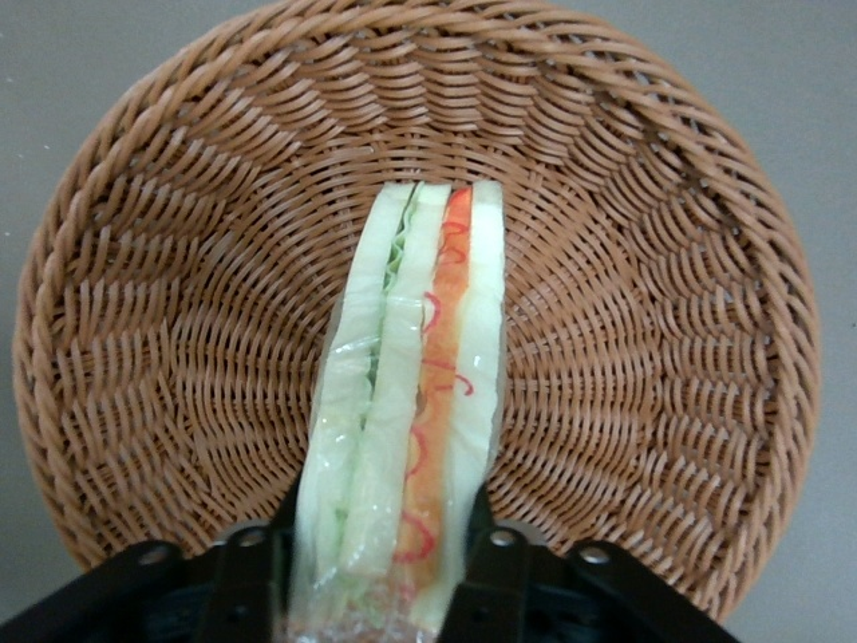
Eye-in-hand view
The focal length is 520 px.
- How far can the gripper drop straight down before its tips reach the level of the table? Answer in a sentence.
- The drop is 3.3 inches.
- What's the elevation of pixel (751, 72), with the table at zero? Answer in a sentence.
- It's 0.0 inches up.
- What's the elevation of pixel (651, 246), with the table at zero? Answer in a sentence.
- It's 0.8 inches up.
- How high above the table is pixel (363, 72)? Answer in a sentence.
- It's 1.5 inches up.
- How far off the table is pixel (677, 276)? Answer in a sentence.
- It's 1.1 inches up.
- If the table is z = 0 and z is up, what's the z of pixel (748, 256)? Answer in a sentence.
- It's 2.1 inches up.
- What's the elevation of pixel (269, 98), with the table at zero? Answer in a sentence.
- It's 1.6 inches up.
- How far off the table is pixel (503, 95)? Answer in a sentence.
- Its height is 1.4 inches.
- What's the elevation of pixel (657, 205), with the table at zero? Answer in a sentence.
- Its height is 1.3 inches.
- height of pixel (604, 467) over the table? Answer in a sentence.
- Its height is 0.6 inches.
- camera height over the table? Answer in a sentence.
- It's 9.3 inches up.
